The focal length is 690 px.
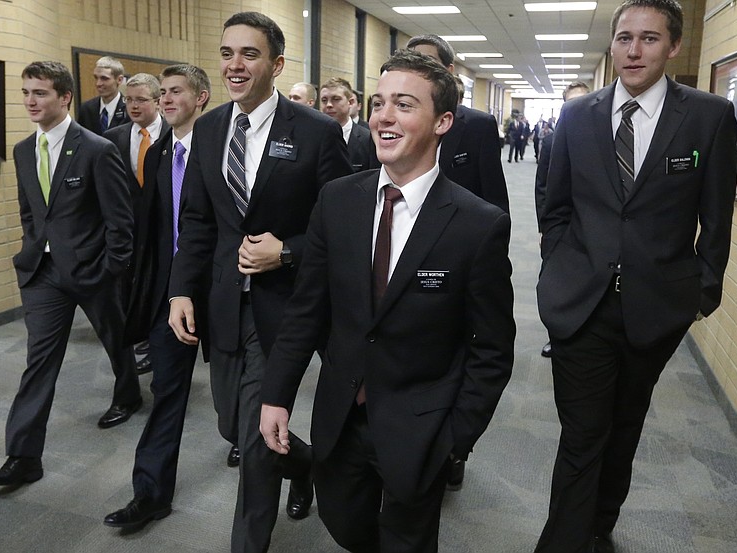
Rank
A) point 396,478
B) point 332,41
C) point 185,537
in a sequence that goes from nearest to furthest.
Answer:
point 396,478, point 185,537, point 332,41

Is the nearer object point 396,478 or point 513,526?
point 396,478

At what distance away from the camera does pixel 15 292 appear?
5.59m

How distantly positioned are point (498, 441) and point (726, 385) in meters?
1.52

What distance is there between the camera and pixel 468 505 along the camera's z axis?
2886 mm

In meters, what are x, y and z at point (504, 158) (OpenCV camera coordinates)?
(5.61, -4.87, 28.68)

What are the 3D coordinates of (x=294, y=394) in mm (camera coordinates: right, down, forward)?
(-201, 321, 1883)

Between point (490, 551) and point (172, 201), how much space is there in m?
1.85

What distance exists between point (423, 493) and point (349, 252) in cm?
61

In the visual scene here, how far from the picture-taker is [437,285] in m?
1.64

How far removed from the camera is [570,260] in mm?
2298

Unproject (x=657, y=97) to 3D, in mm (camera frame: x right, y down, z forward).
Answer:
(910, -564, 2198)

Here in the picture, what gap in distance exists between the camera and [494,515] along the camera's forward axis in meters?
2.81

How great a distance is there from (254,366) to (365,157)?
11.5 ft

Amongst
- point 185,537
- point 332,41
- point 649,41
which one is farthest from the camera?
point 332,41

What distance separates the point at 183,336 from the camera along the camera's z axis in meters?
2.32

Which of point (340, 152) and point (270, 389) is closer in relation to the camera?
point (270, 389)

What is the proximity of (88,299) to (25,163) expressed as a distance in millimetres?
674

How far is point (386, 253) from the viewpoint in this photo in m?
1.70

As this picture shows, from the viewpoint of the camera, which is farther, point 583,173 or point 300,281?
point 583,173

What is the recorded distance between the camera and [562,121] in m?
2.35

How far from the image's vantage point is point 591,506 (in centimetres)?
230

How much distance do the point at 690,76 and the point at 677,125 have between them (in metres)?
6.27
